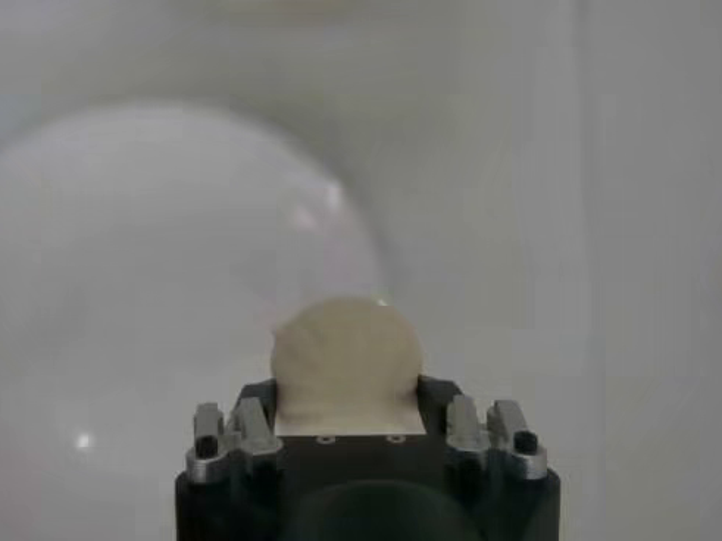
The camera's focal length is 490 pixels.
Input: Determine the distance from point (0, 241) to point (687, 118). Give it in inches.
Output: 25.0 in
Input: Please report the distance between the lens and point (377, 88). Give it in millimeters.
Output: 400 mm
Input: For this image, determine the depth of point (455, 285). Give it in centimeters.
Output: 42.6 cm
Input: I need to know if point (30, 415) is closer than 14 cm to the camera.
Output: No
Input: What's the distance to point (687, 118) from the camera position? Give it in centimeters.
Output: 53.6 cm
